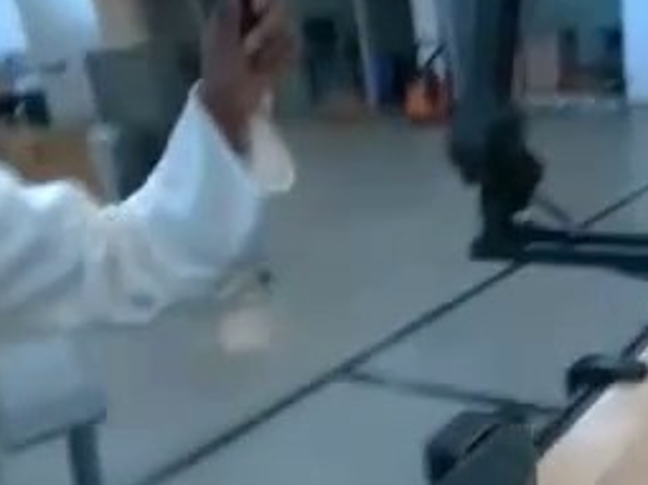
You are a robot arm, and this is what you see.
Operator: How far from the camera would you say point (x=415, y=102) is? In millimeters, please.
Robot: 5518 mm.
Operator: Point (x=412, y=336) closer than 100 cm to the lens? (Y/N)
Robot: N.
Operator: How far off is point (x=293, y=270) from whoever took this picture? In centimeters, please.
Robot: 388.4 cm.
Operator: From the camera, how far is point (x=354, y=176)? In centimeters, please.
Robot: 555.9 cm.
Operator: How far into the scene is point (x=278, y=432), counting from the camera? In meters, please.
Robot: 2.343 m.
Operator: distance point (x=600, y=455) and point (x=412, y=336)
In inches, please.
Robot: 93.2 in.
